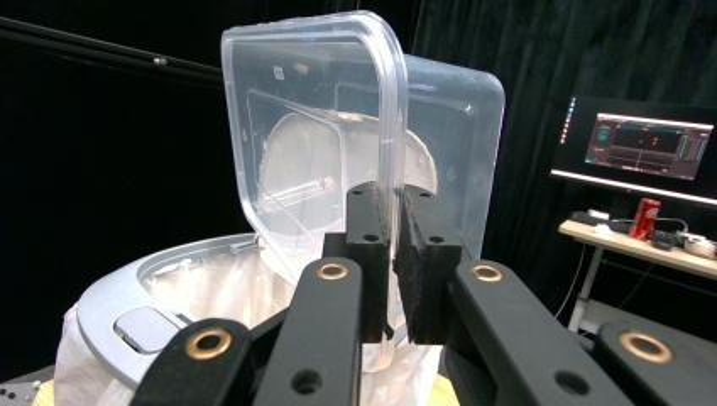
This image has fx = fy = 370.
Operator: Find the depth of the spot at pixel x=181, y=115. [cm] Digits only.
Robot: 109.2
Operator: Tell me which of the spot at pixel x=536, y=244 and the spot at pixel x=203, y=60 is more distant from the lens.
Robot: spot at pixel x=536, y=244
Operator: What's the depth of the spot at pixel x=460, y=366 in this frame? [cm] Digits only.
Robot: 7.1
